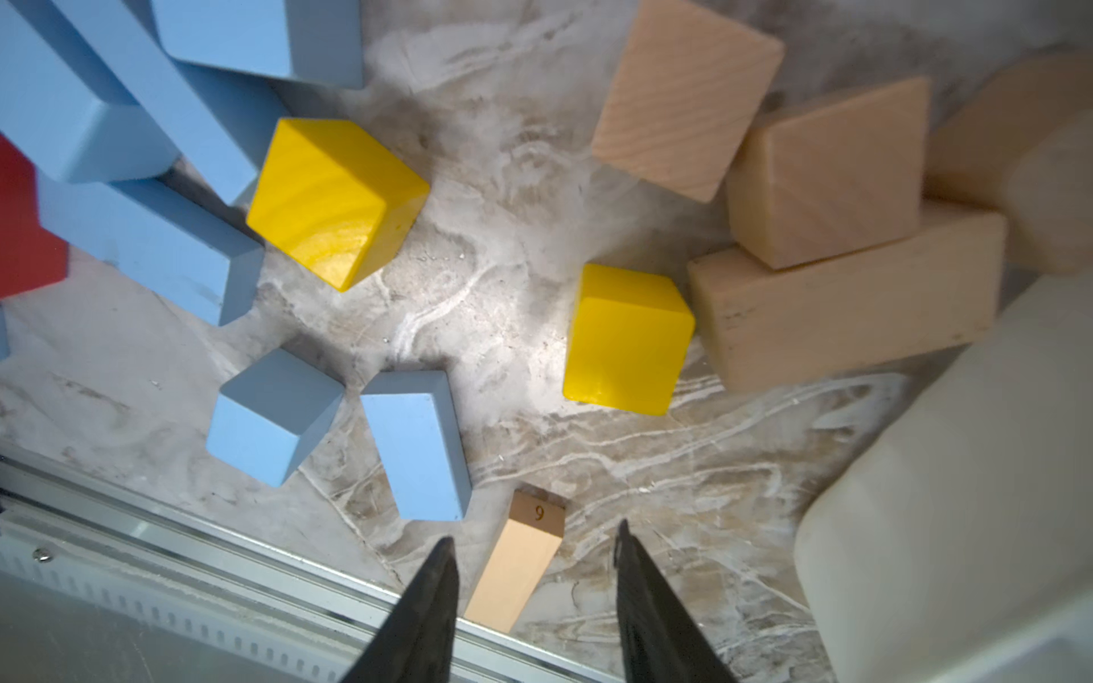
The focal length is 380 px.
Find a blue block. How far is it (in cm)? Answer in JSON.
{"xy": [407, 399], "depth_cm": 13.7}
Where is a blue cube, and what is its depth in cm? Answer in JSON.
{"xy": [278, 402], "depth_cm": 13.6}
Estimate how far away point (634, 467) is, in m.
0.156
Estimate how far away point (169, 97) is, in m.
0.090
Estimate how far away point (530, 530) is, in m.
0.159
